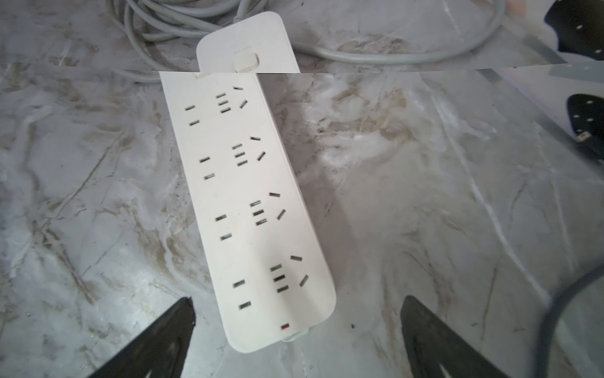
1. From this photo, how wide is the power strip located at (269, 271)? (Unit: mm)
Just about 68 millimetres.
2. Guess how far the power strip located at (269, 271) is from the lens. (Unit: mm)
It's 123 millimetres away.
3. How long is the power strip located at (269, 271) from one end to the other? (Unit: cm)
17.2 centimetres, roughly.
